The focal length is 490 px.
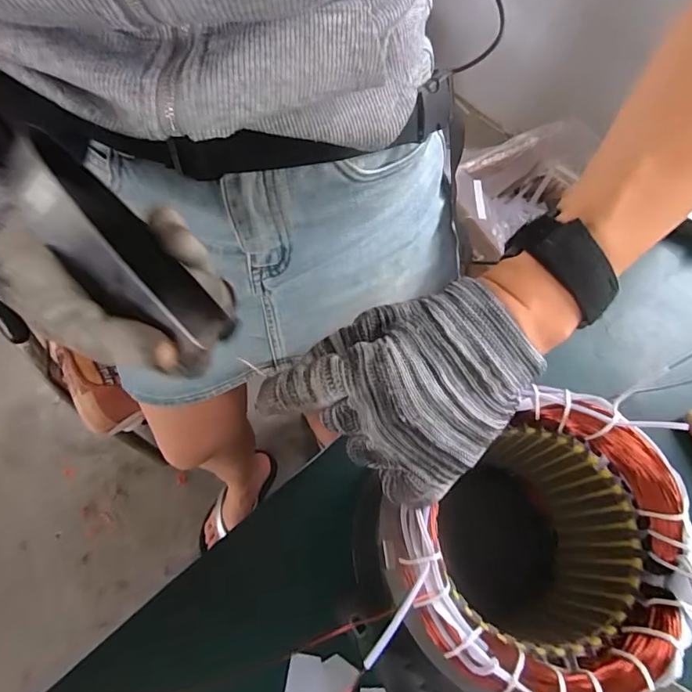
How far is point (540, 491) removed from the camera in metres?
0.377

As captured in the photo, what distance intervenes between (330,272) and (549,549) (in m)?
0.272

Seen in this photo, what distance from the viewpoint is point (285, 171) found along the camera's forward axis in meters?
0.313

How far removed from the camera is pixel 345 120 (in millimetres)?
279

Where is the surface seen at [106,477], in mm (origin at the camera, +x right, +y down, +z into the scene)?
(-524, 283, 1109)

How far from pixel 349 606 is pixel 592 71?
1.173 m

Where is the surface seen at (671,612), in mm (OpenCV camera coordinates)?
(146, 118, 225)

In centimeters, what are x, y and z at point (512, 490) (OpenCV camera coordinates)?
(13.1, 11.1, 39.1)

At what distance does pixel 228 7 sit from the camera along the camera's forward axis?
0.567 feet

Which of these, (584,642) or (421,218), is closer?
(584,642)

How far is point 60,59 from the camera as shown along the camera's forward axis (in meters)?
0.222

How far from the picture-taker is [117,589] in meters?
1.029

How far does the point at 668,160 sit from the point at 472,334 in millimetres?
118

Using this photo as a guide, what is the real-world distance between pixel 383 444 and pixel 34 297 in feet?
0.564

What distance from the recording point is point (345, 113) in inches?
10.92

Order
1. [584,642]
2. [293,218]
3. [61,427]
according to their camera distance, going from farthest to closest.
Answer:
[61,427]
[293,218]
[584,642]

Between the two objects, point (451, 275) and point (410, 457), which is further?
point (451, 275)

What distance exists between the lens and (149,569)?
104.8cm

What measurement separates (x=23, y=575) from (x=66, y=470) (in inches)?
8.08

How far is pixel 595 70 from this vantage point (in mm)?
1021

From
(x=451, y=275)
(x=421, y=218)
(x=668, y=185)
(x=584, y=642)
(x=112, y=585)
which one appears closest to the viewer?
(x=668, y=185)

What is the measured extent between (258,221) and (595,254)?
211 millimetres

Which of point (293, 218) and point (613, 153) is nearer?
point (613, 153)
